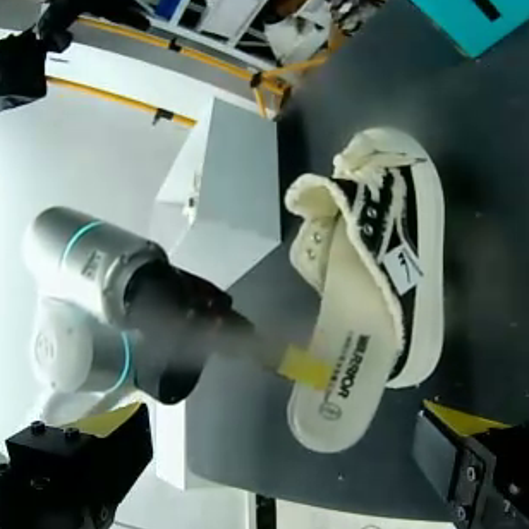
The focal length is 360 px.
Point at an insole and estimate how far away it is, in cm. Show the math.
Pixel: (354, 334)
Edge pixels: (314, 332), (396, 353)
Apparent span = sqrt((396 - 314)**2 + (353 - 332)**2) = 85 px
True span ~ 6.5 cm
Depth = focal length * true span / apparent span = 360 * 6.5 / 85 = 27.5 cm
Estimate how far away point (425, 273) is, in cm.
27.6
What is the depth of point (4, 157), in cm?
140.9
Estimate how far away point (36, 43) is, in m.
1.035
